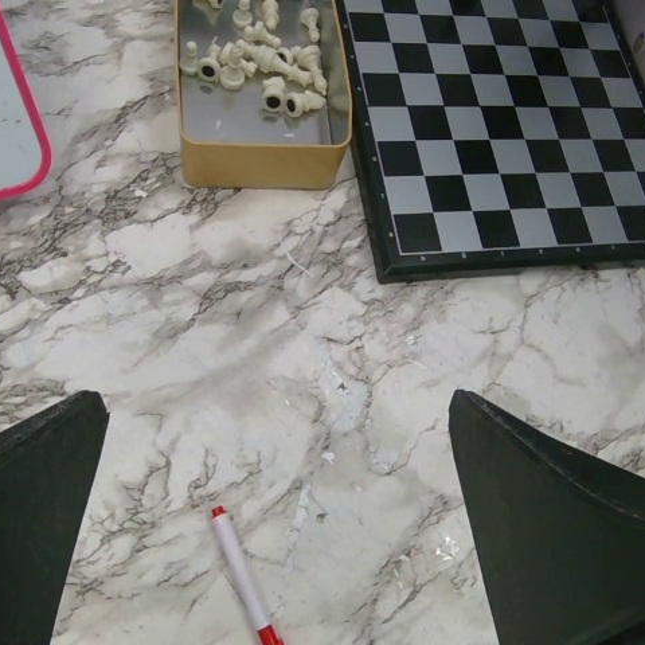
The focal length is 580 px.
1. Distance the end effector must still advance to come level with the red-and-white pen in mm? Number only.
52
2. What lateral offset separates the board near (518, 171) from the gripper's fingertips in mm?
right: 178
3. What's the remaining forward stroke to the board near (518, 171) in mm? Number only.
305
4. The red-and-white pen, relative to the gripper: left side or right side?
left
